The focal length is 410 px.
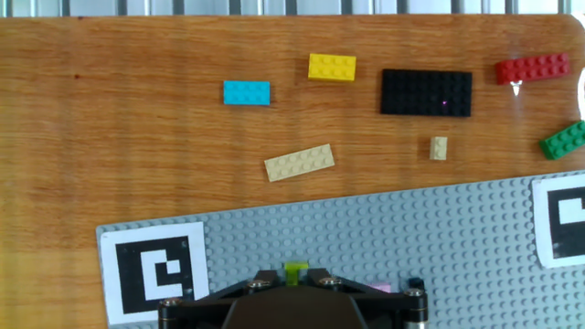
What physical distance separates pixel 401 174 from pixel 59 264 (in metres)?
0.25

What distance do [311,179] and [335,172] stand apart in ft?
0.06

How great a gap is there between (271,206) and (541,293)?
0.21m

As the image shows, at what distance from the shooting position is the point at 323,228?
298 millimetres

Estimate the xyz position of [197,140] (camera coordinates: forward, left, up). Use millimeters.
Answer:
(296, 70, 21)

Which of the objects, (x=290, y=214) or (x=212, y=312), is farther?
(x=290, y=214)

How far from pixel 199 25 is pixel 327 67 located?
96 millimetres

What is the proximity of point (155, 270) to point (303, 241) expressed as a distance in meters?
0.11

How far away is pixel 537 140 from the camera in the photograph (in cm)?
30.3

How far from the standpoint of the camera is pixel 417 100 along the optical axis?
295 mm

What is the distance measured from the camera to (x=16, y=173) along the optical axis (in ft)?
0.96

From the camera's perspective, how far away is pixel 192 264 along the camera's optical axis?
0.29 m

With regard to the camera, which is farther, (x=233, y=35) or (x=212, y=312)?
(x=233, y=35)

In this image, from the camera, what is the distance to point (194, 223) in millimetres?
293

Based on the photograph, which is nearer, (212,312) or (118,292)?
(212,312)

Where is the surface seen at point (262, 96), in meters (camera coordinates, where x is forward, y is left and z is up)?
(0.292, 0.024, 0.052)

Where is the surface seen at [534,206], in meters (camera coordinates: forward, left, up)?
(0.301, -0.173, -0.026)

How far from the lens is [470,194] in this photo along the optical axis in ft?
0.98

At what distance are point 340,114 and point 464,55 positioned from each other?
0.10 metres

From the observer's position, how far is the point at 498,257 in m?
0.30

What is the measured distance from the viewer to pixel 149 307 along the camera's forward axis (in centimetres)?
29.4
